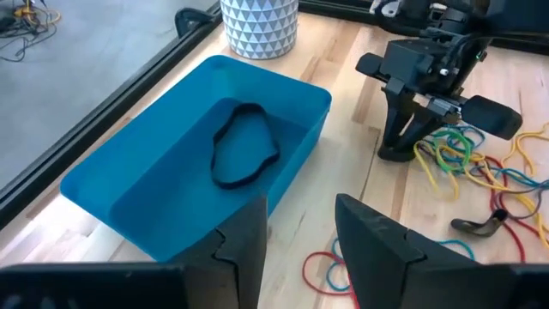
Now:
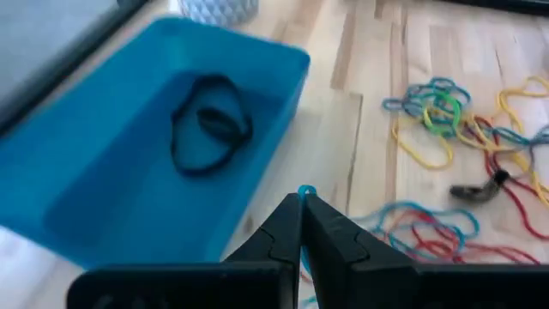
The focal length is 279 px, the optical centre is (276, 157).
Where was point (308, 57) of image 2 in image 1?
[330, 96]
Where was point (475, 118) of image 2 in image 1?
[486, 159]
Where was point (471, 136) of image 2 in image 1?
[480, 174]
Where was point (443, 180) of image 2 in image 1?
[446, 214]
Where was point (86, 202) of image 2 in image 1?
[142, 201]
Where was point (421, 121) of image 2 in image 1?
[433, 157]
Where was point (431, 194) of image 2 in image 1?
[433, 225]
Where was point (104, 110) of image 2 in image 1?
[162, 129]
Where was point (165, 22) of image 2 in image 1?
[214, 59]
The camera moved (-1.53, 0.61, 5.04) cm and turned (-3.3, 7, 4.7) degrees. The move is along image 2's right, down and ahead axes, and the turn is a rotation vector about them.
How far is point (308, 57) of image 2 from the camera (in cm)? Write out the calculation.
Same point in image 1: (330, 96)
Lens distortion: small
With the camera's turn undone = (330, 96) rotated by (3.3, -7, -4.7) degrees = (290, 77)
Parallax in y = 77 − 57 = 20 px
Pixels from centre = 77 − 157 = -80 px
Depth = (focal length × move down − pixels from centre × move ahead) ÷ parallax = (279 × 0.61 − (-80) × 5.04) ÷ 20 = (170.19 − (-403.2)) ÷ 20 = 573.39 ÷ 20 = 28.7 cm
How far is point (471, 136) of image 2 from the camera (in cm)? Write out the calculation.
Same point in image 1: (480, 174)
Lens distortion: small
With the camera's turn undone = (480, 174) rotated by (3.3, -7, -4.7) degrees = (432, 143)
Parallax in x = 432 − 471 = -39 px
Pixels from centre = 432 − 276 = 156 px
Depth = (focal length × move right − pixels from centre × move ahead) ÷ parallax = (279 × (-1.53) − 156 × 5.04) ÷ (-39) = (-426.87 − 786.24) ÷ (-39) = -1213.11 ÷ (-39) = 31.1 cm
